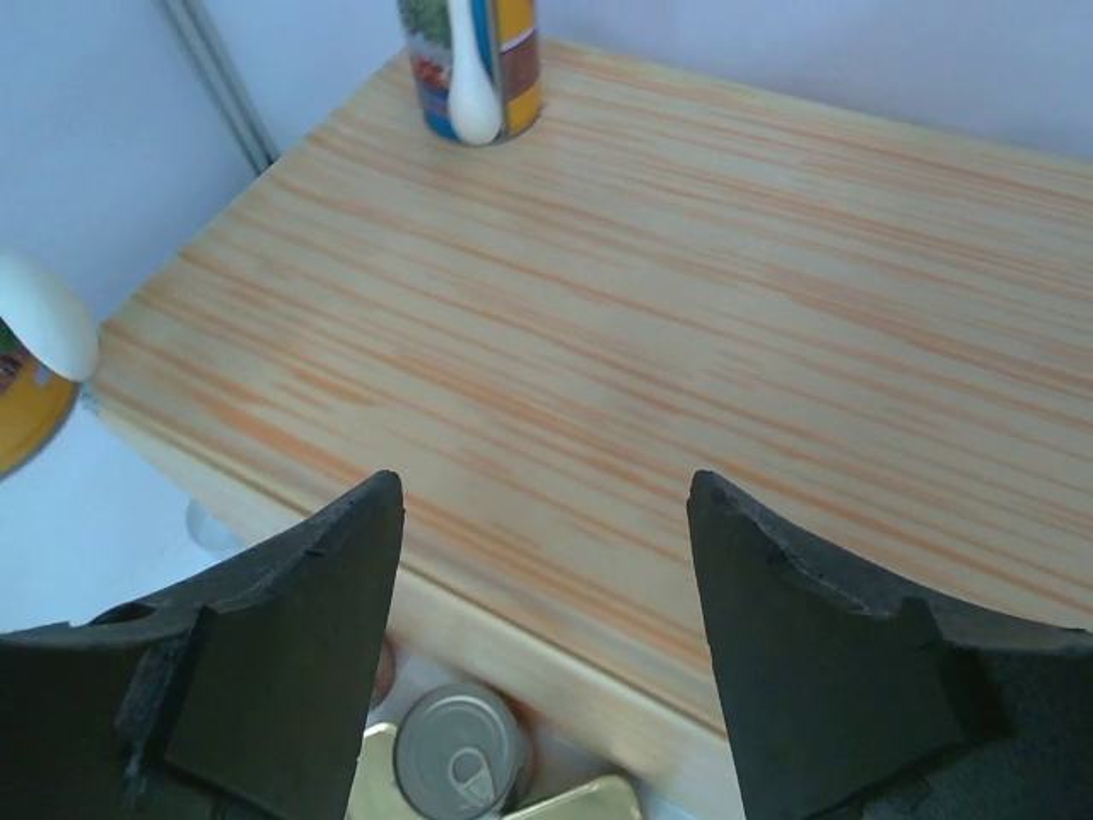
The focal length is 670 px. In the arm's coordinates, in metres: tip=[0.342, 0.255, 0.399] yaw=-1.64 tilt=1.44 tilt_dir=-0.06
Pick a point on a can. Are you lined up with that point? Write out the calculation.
Can: at (461, 743)
Going straight down, the gripper lands at: (566, 585)
Error right in the picture ≈ -0.076 m
Error up in the picture ≈ -0.029 m
Picture right, in the arm's axes = (cos(yaw), sin(yaw)) = (cos(-1.64), sin(-1.64)) = (-0.069, -0.998)
Picture up, in the arm's axes = (-sin(yaw), cos(yaw)) = (0.998, -0.069)
Move = error right × picture right + error up × picture up = -0.076 × (-0.069, -0.998) + (-0.029) × (0.998, -0.069) = (-0.024, 0.078) m
Goal = tip + move = (0.342, 0.255) + (-0.024, 0.078) = (0.318, 0.333) m
Distance to move = √((-0.024)² + 0.078²) = 0.082 m
Lined up (within 0.02 m)? 0.082 ≥ 0.02, so no
